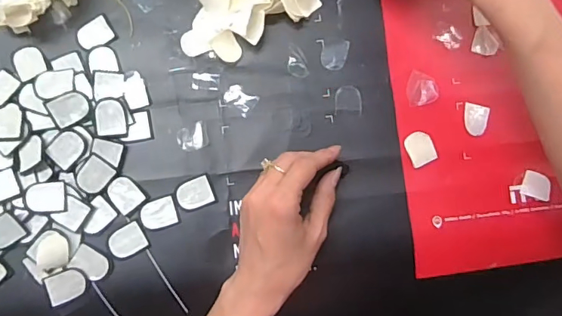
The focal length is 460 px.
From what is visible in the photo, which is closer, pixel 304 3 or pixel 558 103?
pixel 558 103

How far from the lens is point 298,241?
35.1 cm

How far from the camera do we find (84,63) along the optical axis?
1.324ft

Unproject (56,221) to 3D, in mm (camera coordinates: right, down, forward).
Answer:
(-190, 53, 387)

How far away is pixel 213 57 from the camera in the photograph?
0.41 metres

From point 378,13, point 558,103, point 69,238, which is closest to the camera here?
point 558,103

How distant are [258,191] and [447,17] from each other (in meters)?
0.25

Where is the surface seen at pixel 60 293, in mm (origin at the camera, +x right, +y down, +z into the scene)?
(-185, 113, 383)

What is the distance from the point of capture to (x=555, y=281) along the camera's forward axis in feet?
1.46

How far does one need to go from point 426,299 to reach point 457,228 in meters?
0.11

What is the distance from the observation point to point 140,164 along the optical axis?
1.327ft

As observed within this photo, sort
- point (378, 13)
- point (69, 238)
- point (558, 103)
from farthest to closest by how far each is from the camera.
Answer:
point (378, 13) → point (69, 238) → point (558, 103)

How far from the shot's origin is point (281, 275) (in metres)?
0.36

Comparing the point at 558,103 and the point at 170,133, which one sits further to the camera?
the point at 170,133

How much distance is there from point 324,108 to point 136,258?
21.2cm

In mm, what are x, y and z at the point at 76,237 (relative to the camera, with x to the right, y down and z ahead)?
(-174, 68, 390)

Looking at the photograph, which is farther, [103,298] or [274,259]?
[103,298]

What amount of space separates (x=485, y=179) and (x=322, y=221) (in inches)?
6.43

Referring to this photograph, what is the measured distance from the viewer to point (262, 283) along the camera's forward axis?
14.03 inches

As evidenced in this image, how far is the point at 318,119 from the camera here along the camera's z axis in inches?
16.36

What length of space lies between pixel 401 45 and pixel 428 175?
0.12 metres

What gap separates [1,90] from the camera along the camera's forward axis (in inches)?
15.53

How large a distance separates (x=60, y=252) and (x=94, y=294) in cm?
4.6
